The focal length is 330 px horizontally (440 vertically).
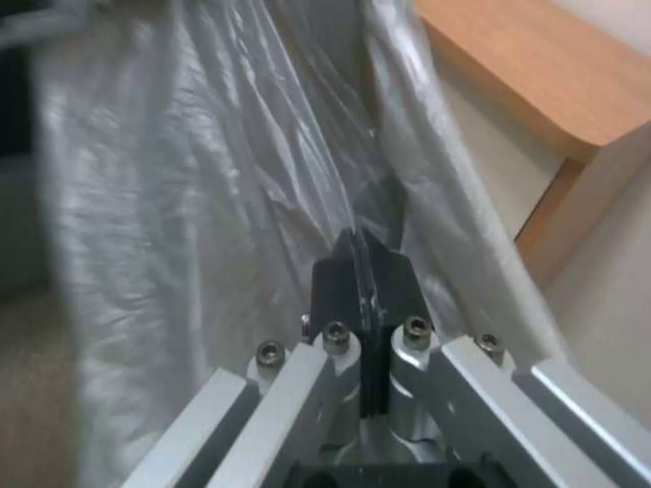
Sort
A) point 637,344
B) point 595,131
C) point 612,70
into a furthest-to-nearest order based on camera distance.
point 637,344 > point 612,70 > point 595,131

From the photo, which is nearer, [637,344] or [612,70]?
[612,70]

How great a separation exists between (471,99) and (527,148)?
0.061m

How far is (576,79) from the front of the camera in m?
0.303

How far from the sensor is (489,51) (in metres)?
0.296

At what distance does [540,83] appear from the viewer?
11.00 inches

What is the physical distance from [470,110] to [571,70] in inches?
4.25

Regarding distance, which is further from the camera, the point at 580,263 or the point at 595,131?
the point at 580,263

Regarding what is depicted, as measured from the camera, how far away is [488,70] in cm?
27.3

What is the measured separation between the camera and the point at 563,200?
0.260m

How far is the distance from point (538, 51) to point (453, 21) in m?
0.089

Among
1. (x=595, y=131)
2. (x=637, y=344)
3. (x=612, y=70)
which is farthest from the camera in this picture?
(x=637, y=344)

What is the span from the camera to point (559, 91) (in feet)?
0.905

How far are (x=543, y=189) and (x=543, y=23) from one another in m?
0.228

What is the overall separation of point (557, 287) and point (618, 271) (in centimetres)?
9.7

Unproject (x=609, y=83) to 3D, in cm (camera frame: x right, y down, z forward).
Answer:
(28.0, -11.7, 31.7)

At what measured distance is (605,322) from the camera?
0.553 meters

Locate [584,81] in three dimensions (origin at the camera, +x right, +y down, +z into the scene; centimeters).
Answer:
(24.6, -11.5, 30.6)

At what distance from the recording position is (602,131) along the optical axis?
246mm

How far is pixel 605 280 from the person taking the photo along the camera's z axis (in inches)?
21.21

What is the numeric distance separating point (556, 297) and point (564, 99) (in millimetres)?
450

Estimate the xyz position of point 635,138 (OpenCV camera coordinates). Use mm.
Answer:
(277, -70, 288)
